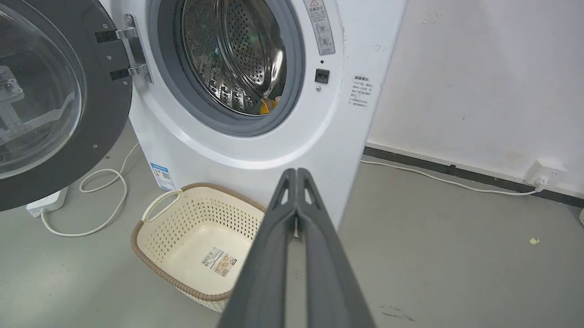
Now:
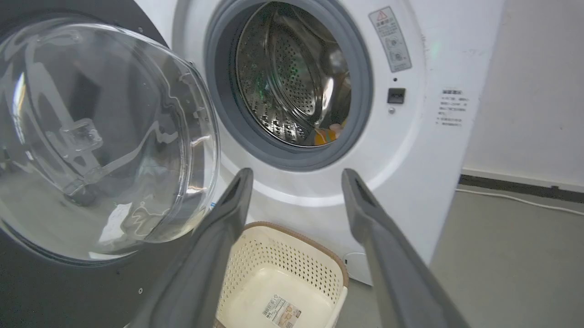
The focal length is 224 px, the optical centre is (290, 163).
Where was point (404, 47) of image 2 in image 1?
[330, 34]
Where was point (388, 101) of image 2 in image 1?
[316, 80]
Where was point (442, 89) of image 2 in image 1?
[355, 75]
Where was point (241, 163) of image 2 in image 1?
[184, 125]
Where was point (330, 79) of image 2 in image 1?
[280, 51]
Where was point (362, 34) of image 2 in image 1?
[298, 16]
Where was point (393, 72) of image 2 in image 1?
[321, 55]
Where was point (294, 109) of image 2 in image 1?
[244, 77]
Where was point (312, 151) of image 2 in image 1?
[254, 119]
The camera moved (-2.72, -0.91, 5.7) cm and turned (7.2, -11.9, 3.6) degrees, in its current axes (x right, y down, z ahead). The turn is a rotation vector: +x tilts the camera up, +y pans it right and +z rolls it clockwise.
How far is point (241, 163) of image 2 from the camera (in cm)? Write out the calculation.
Same point in image 1: (184, 125)
Lens distortion: small
Corrected for the turn = (184, 125) rotated by (-7.2, 11.9, -3.6) degrees = (236, 160)
Shift in x = 236 - 241 = -5 px, too small to triangulate
Depth by eye ~ 55.3 cm
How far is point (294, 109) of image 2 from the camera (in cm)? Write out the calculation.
Same point in image 1: (244, 77)
Lens distortion: small
Corrected for the turn = (244, 77) rotated by (-7.2, 11.9, -3.6) degrees = (288, 111)
Shift in x = 288 - 294 = -6 px, too small to triangulate
Depth by eye ~ 83.1 cm
